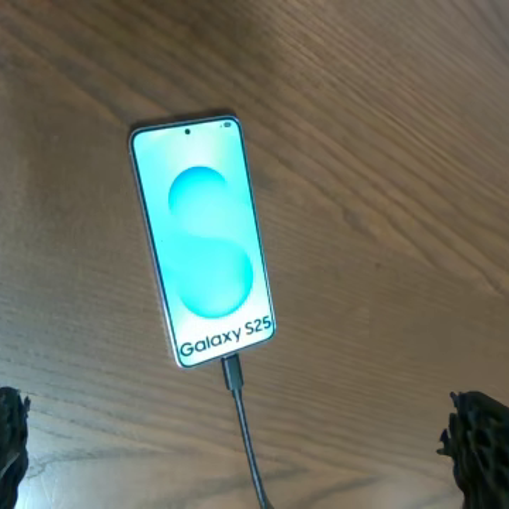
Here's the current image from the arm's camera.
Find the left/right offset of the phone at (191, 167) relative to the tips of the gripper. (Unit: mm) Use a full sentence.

The sideways correction needed to align the end effector with the phone is 27 millimetres to the left.

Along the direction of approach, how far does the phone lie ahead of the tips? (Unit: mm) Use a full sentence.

In the gripper's forward direction, the gap from the tips to the phone measures 198 millimetres.

